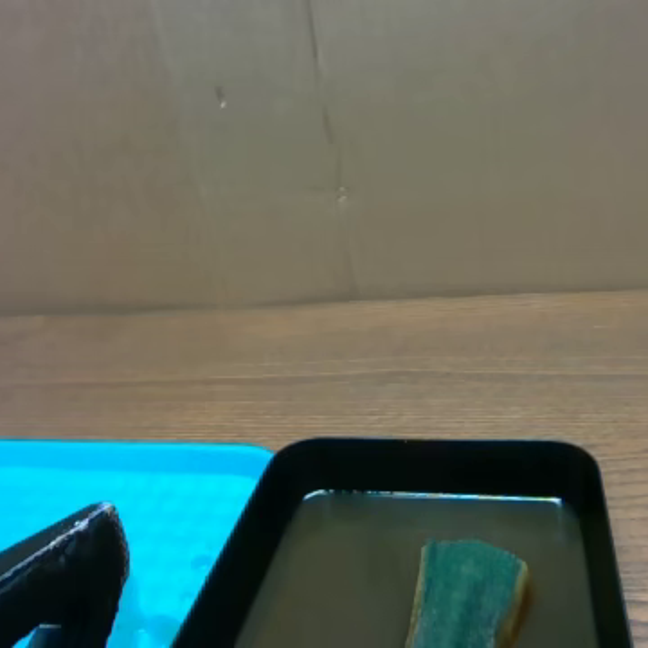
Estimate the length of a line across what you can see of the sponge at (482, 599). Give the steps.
Physical size ≈ 4.7 cm
Opposite edges: (417, 589), (520, 605)
Apparent size = √((520 - 417)² + (605 - 589)²) = 104 px
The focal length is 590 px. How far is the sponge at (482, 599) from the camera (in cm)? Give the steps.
Depth = focal length × physical size / apparent size = 590 × 4.7 / 104 = 26.7 cm
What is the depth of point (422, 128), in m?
0.560
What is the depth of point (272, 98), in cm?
56.3
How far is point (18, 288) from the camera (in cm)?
71.6
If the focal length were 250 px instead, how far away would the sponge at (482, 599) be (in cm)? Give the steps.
Depth = focal length × physical size / apparent size = 250 × 4.7 / 104 = 11.3 cm
